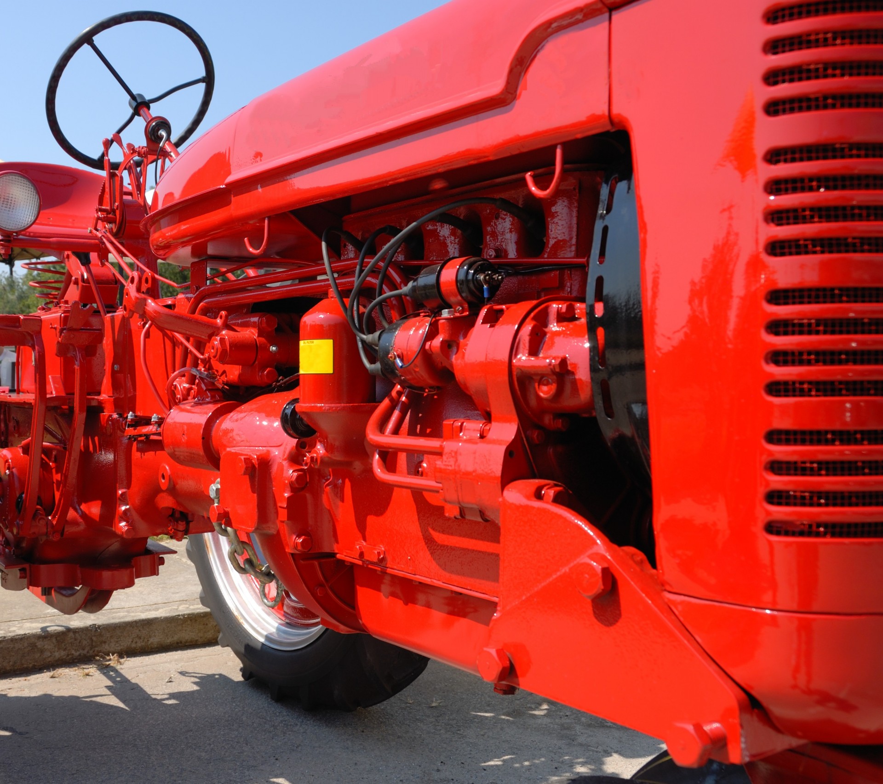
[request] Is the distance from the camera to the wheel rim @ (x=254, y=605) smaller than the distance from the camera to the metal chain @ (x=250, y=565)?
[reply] No.
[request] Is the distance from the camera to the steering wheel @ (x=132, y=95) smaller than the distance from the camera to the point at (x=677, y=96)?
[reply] No.
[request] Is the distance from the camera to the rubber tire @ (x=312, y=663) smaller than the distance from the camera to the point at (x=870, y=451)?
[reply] No.
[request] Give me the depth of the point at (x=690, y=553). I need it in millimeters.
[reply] Close to 2208 mm.
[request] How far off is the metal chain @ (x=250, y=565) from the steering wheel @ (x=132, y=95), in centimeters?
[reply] My estimate is 136.2 cm.
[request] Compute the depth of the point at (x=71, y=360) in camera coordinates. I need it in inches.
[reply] About 145.9 in.
